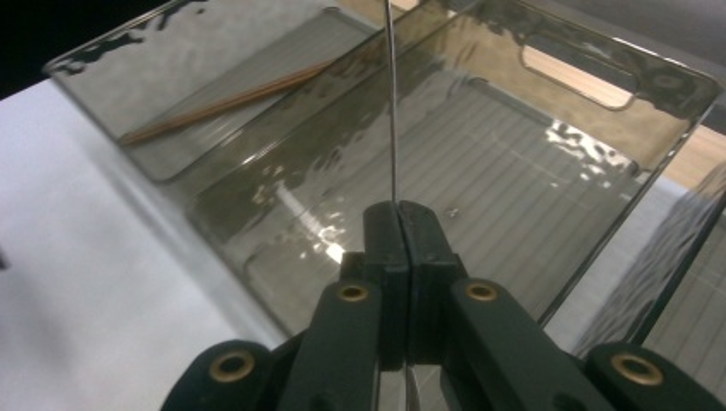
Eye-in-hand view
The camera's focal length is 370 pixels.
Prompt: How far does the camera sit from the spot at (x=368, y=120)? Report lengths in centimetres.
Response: 26.7 cm.

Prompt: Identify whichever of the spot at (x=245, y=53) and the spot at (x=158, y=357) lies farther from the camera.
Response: The spot at (x=245, y=53).

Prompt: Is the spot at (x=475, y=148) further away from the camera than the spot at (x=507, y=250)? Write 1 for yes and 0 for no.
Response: 1

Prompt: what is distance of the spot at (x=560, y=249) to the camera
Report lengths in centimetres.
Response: 24.1 cm.

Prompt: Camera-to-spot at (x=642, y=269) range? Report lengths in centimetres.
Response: 21.0 cm.

